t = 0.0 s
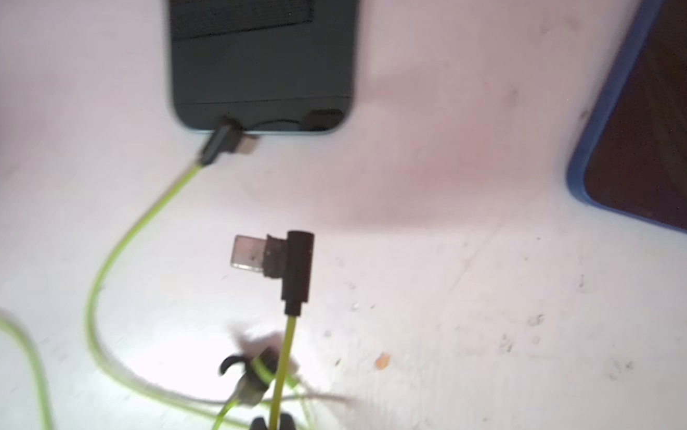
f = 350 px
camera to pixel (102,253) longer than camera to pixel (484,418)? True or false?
False
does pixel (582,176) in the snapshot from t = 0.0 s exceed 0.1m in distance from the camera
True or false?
True
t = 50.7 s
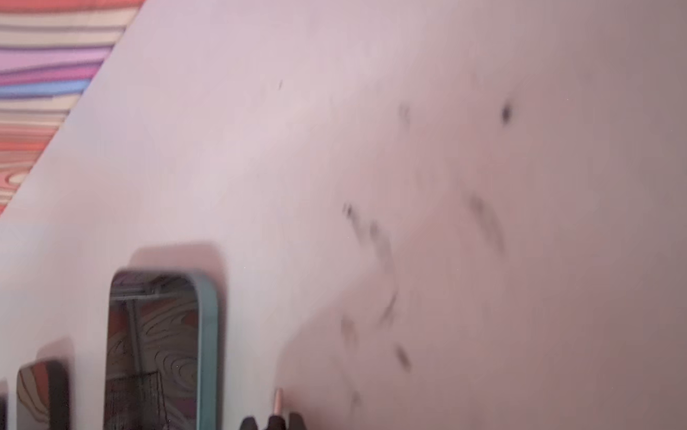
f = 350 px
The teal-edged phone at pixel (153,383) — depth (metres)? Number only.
0.124
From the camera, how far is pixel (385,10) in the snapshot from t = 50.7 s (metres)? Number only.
0.102
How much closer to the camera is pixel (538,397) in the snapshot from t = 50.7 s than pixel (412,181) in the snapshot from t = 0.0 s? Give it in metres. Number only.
0.075
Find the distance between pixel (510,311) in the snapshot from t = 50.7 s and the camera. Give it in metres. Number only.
0.078
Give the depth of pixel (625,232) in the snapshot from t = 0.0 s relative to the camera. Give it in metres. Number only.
0.158
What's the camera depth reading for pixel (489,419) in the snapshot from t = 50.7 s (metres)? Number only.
0.077
